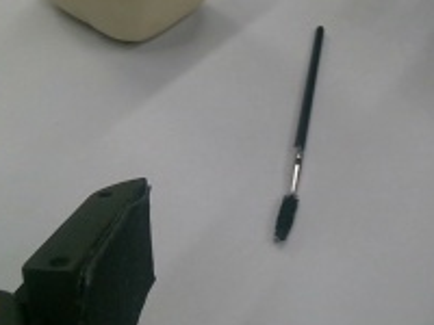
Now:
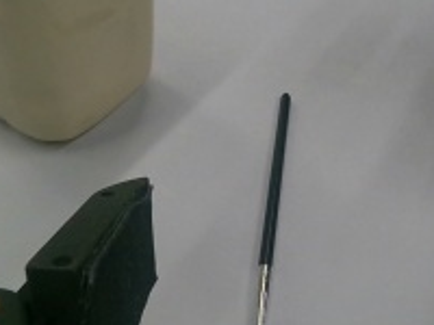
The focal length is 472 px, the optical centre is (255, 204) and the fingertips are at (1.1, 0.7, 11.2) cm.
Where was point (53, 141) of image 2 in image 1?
[127, 42]
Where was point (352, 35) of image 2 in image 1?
out of view
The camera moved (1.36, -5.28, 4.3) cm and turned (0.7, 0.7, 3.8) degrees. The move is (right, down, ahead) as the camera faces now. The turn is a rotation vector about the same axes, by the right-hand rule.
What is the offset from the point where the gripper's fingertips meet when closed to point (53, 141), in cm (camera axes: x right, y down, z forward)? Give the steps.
In image 1: (127, 42)
Lens distortion: small
With the camera's turn undone = (127, 42) rotated by (-0.7, -0.7, -3.8) degrees = (111, 57)
Disparity in y = 57 − 141 = -84 px
Pixels from centre = 57 − 204 = -147 px
Depth = (focal length × move down − pixels from centre × move ahead) / disparity = (472 × (-5.28) − (-147) × 4.3) / (-84) = (-2492.16 − (-632.1)) / (-84) = -1860.06 / (-84) = 22.1 cm
Right of the camera ≈ -9.6 cm
Down from the camera ≈ -3.0 cm
Offset = (right, down, depth) − fingertips = (-9.6, -3.0, 22.1) − (1.1, 0.7, 11.2) = (-10.7, -3.7, 10.9) cm
Between the fingers? no
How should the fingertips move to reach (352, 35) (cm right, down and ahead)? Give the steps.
In image 1: out of view, so can't triangulate
Depth ≈ 31.8 cm
Right of the camera = (x − centre x) × depth / focal length = (352 − 255) × 31.8 / 472 = 6.5 cm
Down from the camera = (y − centre y) × depth / focal length = (35 − 204) × 31.8 / 472 = -11.4 cm
Offset = (right, down, depth) − fingertips = (6.5, -11.4, 31.8) − (1.1, 0.7, 11.2) = (5.4, -12.1, 20.6) cm
Between the fingers? no
